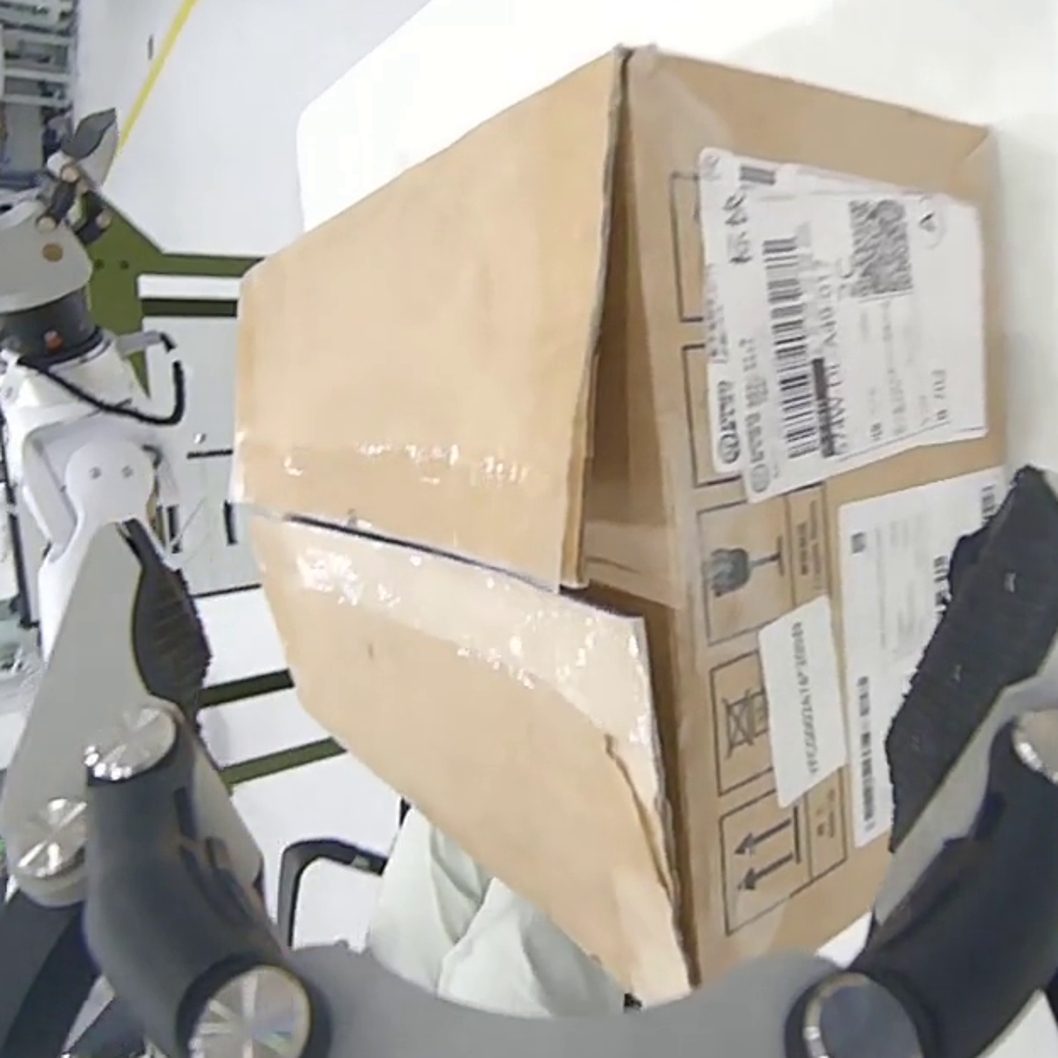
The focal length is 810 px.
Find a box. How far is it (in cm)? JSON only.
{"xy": [605, 547], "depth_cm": 20.3}
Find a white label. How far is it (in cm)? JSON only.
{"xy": [845, 292], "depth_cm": 21.1}
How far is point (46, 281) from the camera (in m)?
0.461
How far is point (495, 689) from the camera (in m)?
0.244
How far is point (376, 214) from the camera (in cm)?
27.4
